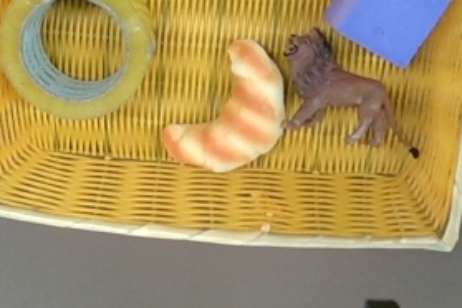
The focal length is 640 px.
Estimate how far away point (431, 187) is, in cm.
51.0
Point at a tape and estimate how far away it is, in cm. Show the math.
Pixel: (60, 95)
Endpoints: (0, 46), (153, 46)
Apparent size = 153 − 0 = 153 px
Real size ≈ 11.2 cm
Depth = focal length × real size / apparent size = 640 × 11.2 / 153 = 46.8 cm
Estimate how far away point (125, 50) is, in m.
0.526
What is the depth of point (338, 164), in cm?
54.0
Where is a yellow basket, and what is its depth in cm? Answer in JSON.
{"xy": [100, 174], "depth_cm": 53.7}
